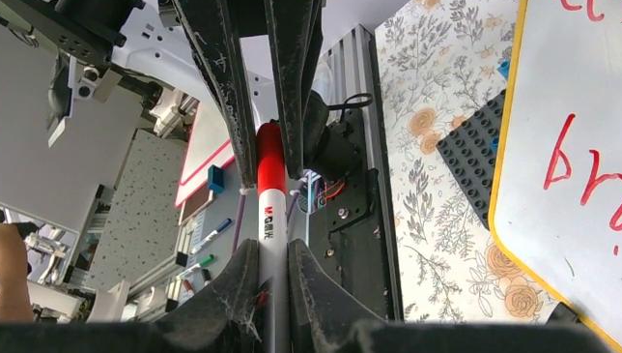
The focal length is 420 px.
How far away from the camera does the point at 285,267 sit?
0.124 m

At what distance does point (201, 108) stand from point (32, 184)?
139.3 cm

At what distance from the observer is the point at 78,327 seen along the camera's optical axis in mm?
32

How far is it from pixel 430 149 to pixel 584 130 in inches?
9.91

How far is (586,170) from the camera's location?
0.264 meters

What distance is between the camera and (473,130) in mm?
458

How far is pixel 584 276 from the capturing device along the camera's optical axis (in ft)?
0.933

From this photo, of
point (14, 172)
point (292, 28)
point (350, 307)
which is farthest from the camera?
point (14, 172)

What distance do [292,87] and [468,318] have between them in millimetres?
311

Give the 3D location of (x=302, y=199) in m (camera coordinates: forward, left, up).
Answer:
(0.655, 0.014, -0.037)

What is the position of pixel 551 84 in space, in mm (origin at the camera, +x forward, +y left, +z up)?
(273, -149, 57)

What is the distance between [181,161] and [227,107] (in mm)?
2649

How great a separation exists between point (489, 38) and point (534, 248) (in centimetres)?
29.9

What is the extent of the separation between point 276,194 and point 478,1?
527mm

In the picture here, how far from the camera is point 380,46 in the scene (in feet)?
2.284

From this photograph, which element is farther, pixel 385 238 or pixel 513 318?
pixel 385 238

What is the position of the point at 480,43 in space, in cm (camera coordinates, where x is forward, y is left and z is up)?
(53.0, -20.4, 16.1)

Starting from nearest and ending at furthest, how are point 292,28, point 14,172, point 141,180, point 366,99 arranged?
1. point 292,28
2. point 366,99
3. point 14,172
4. point 141,180

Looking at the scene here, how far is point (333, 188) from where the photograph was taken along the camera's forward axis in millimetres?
600

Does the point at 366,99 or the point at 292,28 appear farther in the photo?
the point at 366,99

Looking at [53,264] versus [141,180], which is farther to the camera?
[141,180]

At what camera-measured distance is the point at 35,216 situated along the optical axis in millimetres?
2013

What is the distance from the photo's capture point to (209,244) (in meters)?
0.834
